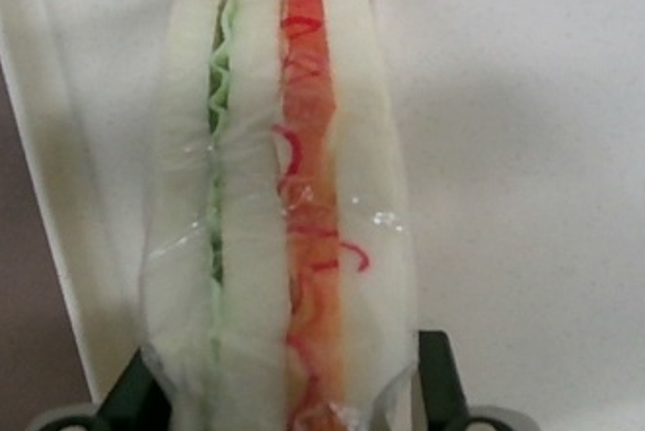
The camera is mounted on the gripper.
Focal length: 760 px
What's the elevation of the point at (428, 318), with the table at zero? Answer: about 0 mm
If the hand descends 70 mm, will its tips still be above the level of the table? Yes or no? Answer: no
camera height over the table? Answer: about 201 mm
